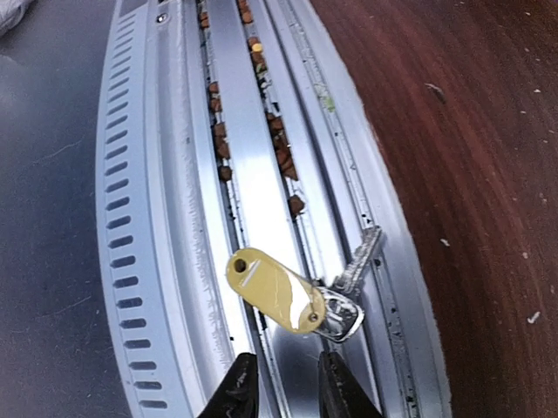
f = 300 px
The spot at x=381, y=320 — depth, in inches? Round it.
5 inches or so.
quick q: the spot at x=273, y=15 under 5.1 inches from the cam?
no
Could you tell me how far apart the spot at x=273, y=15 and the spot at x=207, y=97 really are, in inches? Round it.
Around 3 inches.
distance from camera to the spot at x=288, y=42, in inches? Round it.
6 inches or so.
